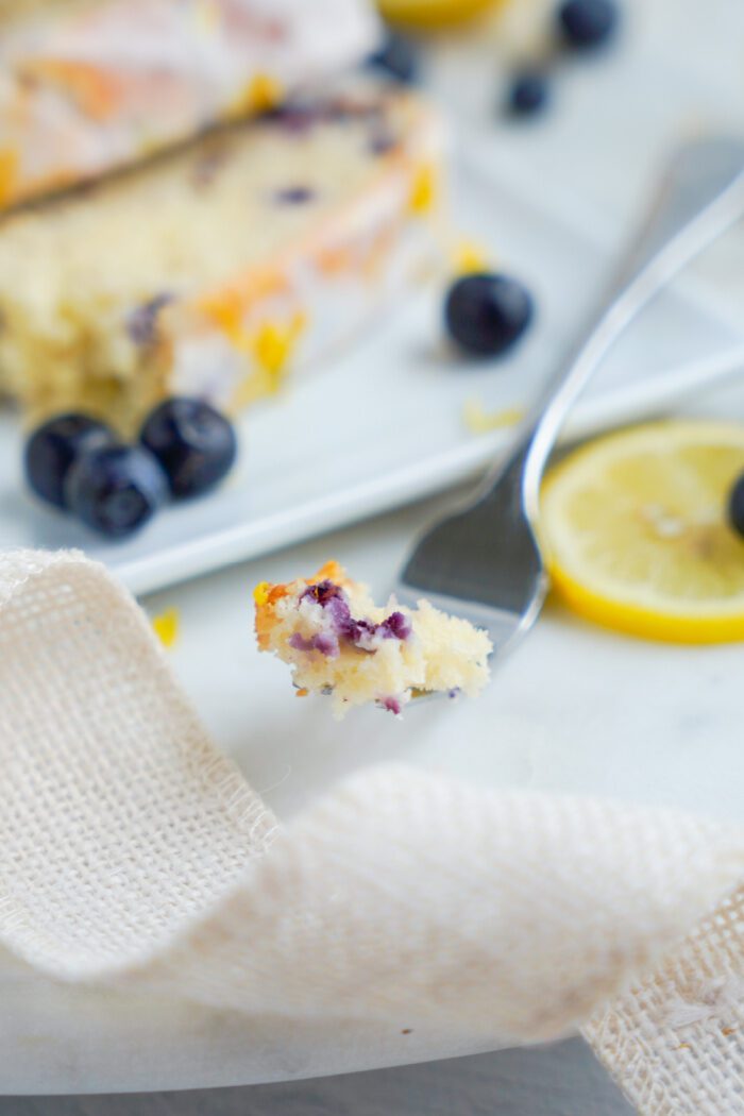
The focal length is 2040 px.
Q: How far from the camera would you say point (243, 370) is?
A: Around 0.365 m
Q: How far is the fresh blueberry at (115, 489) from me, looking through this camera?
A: Around 0.317 m
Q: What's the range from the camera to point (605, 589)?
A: Around 0.300 m
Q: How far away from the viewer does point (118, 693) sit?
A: Around 0.274 m
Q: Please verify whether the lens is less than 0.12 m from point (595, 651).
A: Nope
